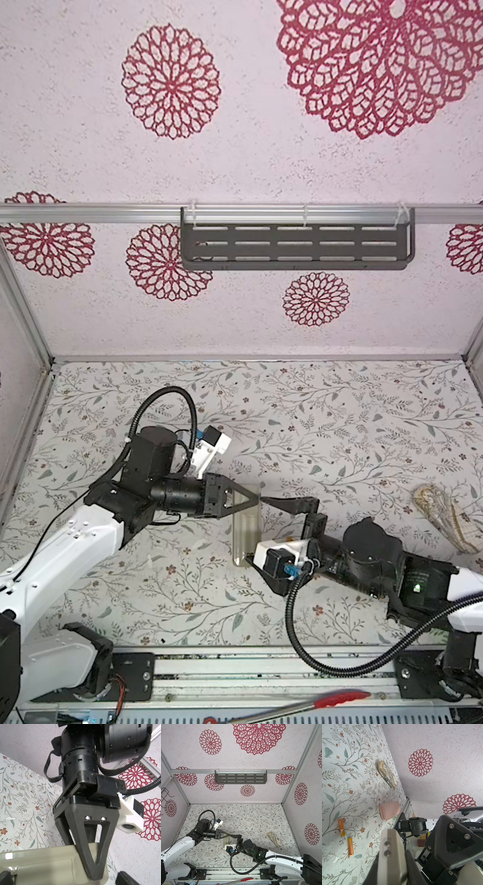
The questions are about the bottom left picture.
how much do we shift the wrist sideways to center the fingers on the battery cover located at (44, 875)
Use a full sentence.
Seen from the wrist camera, the battery cover located at (44, 875) is offset from the fingertips by 1.8 cm left.
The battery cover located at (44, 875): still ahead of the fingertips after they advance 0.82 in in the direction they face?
No.
